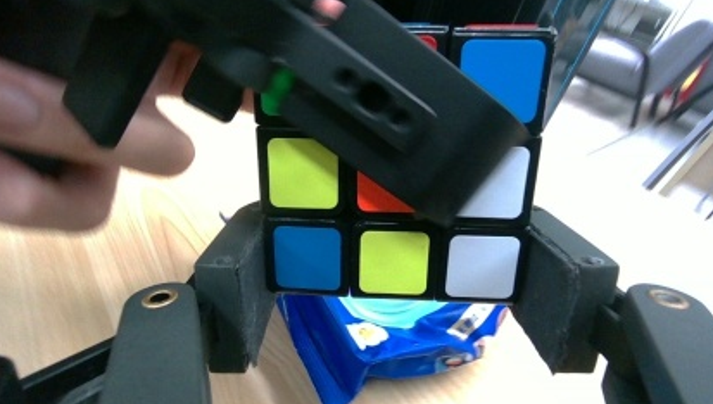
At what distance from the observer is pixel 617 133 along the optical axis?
8.533 feet

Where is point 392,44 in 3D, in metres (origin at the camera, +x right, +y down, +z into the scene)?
(0.005, -0.023, 0.055)

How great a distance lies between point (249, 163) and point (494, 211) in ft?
0.89

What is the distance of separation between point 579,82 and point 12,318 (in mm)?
4180

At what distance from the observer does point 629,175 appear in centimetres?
206.9

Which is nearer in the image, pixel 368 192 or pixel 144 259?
pixel 368 192

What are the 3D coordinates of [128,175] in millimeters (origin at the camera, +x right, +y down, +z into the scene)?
(-169, -20, 276)

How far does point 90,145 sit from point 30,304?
0.483 feet

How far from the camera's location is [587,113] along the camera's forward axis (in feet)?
9.31

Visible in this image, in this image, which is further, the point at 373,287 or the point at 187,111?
the point at 187,111

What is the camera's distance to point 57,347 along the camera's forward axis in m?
0.17

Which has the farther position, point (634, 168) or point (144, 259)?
point (634, 168)

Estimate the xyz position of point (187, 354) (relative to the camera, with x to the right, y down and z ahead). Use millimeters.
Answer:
(-24, 22, 53)

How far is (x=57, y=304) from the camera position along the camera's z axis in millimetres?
189

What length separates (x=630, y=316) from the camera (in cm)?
6.0

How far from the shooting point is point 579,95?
3.17 meters

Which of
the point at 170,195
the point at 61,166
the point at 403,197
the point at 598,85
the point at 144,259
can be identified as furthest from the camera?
the point at 598,85

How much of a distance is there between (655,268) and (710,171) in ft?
4.35

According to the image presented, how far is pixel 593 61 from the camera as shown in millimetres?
2840

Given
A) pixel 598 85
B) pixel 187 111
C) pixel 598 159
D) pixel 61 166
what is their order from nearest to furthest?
pixel 61 166
pixel 187 111
pixel 598 159
pixel 598 85

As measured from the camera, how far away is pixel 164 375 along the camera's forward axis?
1.94 inches

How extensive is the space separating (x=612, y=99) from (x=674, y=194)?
237.4 centimetres

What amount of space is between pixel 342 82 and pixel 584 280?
0.05 metres
